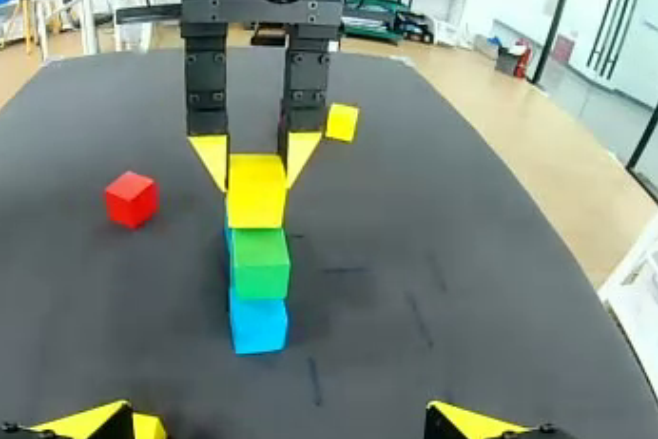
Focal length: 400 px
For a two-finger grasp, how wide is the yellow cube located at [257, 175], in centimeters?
around 3.1 cm
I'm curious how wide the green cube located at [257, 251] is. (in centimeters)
around 3.1 cm
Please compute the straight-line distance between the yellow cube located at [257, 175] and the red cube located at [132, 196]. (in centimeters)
around 12.1 cm
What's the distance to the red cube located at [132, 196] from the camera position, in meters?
around 0.283 m
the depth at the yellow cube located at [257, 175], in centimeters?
around 21.8 cm
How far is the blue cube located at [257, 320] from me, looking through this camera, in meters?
around 0.222 m
